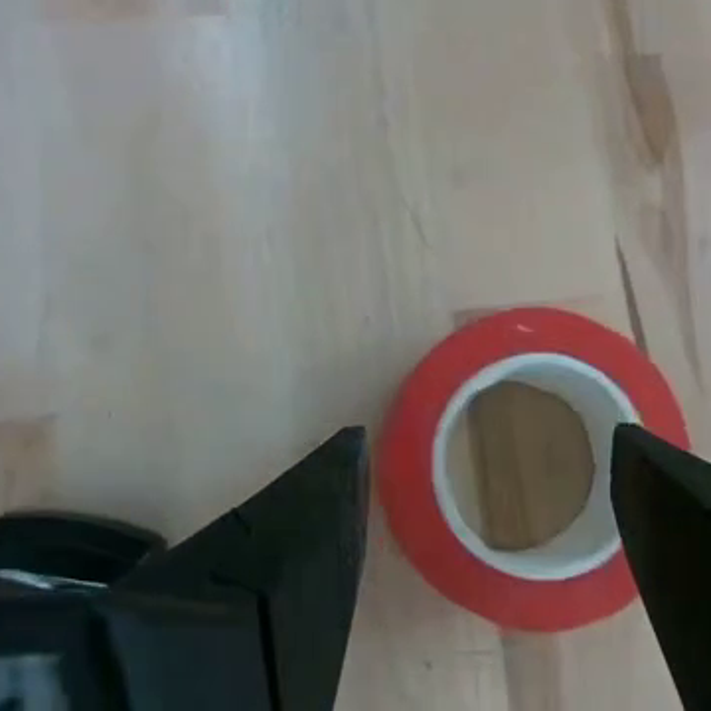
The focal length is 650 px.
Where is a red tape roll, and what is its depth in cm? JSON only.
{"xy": [530, 469], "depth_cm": 14.8}
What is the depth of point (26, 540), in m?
0.13
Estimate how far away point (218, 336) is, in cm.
14.4
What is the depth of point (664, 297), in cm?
16.0
